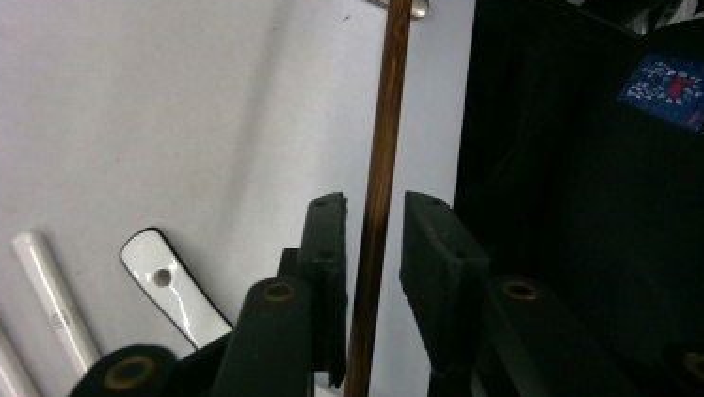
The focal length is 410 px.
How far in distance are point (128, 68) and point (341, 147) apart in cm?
8.9

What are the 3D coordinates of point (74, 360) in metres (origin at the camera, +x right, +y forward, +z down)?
(-0.098, 0.140, 0.057)

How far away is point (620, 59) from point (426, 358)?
0.221m

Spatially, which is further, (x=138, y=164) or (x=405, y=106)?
(x=405, y=106)

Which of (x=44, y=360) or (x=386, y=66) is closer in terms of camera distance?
(x=386, y=66)

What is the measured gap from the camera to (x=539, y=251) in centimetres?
23.7

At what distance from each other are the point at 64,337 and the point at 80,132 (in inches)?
2.92

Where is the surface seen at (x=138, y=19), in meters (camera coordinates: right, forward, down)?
(-0.084, 0.157, -0.071)

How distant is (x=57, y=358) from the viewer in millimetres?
139

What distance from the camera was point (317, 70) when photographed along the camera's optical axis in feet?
0.569

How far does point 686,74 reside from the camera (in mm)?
232

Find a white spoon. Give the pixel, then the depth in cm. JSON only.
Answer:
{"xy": [174, 285], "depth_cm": 14.1}

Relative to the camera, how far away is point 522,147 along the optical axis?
0.789 ft

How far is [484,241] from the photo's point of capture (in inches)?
9.32

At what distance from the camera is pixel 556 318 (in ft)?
0.210

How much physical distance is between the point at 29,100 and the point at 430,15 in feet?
0.553

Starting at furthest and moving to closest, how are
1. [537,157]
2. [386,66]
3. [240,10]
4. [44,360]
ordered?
[537,157] > [240,10] > [44,360] > [386,66]

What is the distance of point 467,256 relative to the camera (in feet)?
0.244
